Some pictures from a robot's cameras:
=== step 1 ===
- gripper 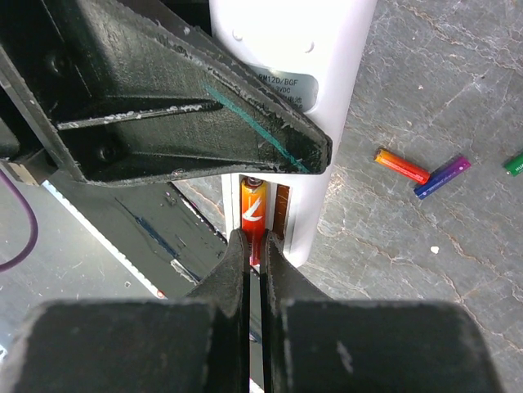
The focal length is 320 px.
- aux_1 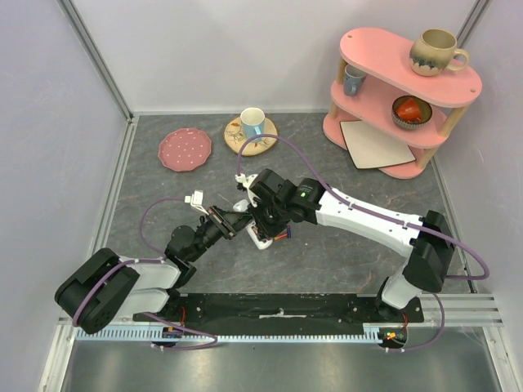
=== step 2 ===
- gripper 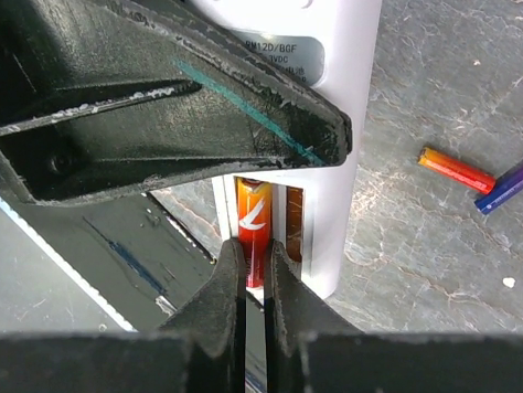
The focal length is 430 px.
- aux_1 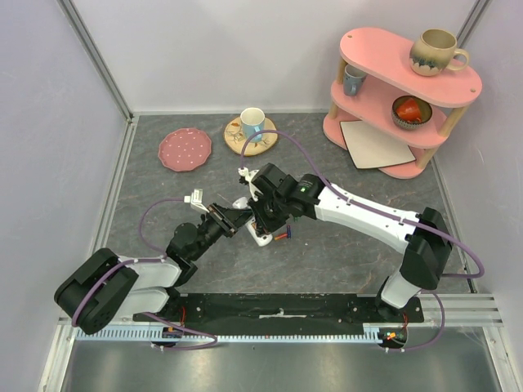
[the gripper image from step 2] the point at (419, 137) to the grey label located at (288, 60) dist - 183 mm.
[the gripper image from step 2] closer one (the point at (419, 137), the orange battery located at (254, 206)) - The orange battery located at (254, 206).
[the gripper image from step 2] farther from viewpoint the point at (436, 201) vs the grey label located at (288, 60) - The point at (436, 201).
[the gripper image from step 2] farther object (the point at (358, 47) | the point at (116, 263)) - The point at (116, 263).
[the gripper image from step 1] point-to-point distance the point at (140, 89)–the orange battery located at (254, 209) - 61 mm.
